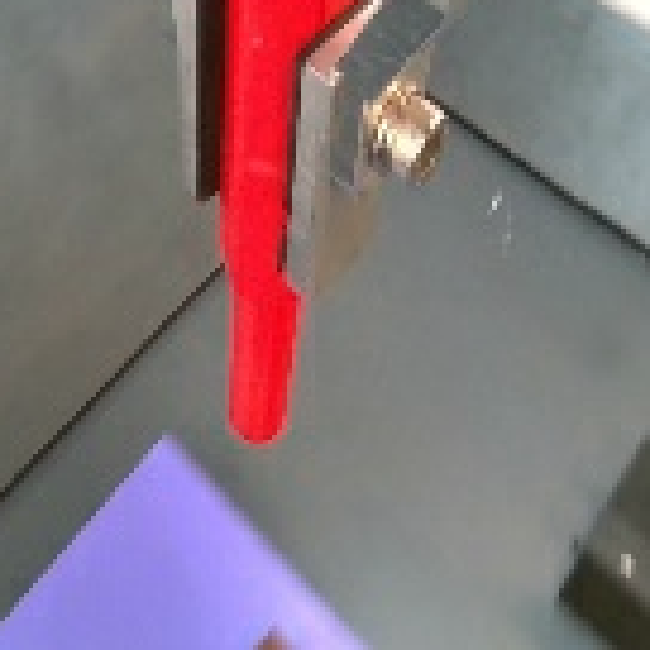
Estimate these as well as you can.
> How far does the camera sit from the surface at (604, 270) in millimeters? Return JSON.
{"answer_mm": 583}
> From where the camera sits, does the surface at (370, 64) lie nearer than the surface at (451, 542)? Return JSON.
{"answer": true}
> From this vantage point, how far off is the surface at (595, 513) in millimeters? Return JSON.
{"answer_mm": 480}
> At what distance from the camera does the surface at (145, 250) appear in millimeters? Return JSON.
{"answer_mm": 495}
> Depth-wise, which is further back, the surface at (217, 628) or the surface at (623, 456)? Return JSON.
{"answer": "surface at (623, 456)"}
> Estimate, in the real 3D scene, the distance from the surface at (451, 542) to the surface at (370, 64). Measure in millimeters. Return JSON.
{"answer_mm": 374}
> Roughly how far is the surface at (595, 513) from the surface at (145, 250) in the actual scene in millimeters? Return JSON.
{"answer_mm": 311}
